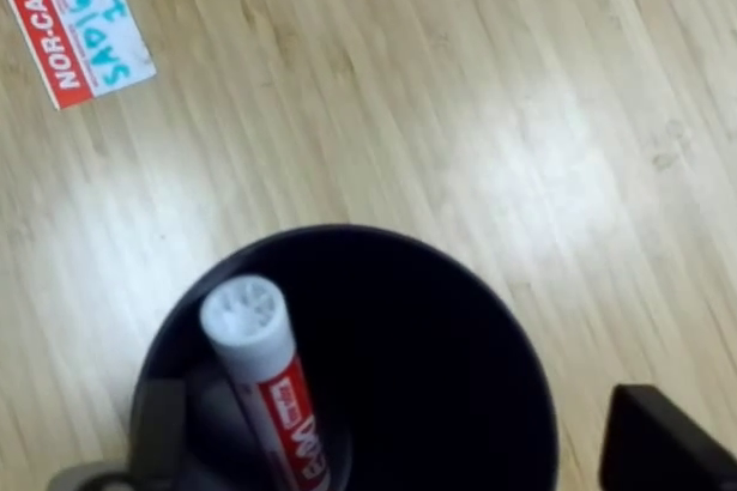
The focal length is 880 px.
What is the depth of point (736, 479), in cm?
12.7
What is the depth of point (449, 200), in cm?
31.2
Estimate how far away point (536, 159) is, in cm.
31.9
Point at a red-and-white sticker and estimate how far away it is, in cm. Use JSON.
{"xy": [82, 35], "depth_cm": 30.4}
